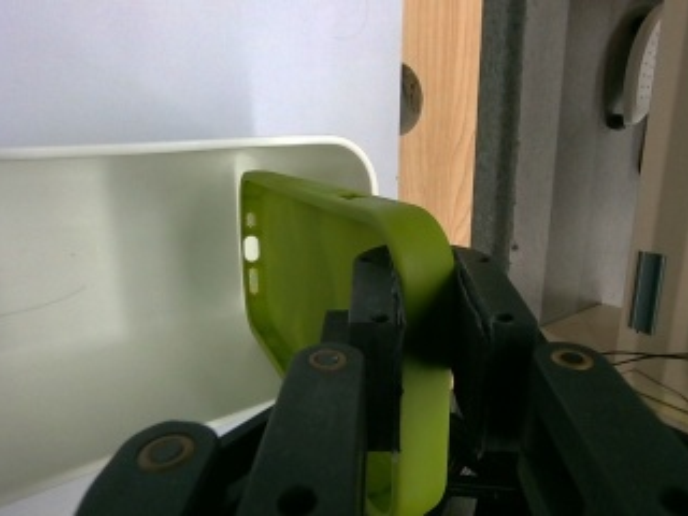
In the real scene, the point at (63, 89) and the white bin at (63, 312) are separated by 95 mm, point to point.
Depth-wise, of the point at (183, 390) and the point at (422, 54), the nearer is the point at (183, 390).
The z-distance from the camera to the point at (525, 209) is 1431 mm.
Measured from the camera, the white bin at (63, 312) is 215 mm away.
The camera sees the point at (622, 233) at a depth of 1814 mm.
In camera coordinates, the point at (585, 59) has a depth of 1463 mm.
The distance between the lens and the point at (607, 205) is 1708 mm.
